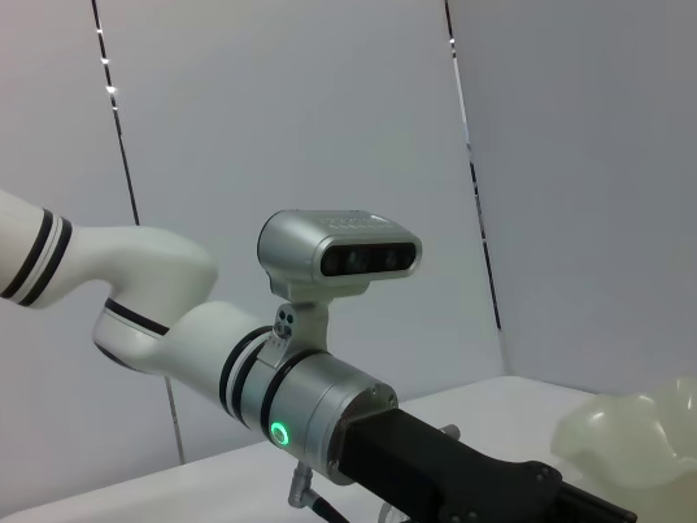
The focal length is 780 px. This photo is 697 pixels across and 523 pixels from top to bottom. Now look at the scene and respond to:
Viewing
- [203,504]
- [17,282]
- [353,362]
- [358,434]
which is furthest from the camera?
[353,362]

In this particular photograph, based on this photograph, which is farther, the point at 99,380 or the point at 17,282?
the point at 99,380

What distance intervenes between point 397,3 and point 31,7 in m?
0.403

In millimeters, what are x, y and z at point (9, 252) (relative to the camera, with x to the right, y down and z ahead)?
(-214, -6, 499)

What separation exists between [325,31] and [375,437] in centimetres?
60.4

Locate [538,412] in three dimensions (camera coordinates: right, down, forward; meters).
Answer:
(0.195, 0.155, 0.813)

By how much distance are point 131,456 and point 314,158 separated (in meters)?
0.387

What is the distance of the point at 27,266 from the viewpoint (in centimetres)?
50.6

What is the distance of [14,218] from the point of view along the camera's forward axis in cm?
50.5

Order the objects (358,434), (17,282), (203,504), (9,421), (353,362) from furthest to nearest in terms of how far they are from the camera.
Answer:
(353,362)
(9,421)
(203,504)
(17,282)
(358,434)

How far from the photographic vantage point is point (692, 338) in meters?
0.703

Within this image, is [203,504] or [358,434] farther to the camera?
[203,504]

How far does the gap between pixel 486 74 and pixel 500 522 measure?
0.644 m

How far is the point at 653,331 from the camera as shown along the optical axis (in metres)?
0.743

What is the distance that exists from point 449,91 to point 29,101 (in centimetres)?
47.4

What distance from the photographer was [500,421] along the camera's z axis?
0.799m

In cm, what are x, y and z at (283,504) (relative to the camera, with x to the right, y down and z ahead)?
(-5.5, 20.7, 67.3)

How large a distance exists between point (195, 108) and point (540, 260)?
0.418 metres

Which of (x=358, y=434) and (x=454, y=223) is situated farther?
(x=454, y=223)

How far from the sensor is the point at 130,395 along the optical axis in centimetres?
85.7

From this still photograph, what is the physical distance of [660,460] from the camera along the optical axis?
58.0cm

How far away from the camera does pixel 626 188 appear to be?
73.9cm

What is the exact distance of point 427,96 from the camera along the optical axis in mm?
943
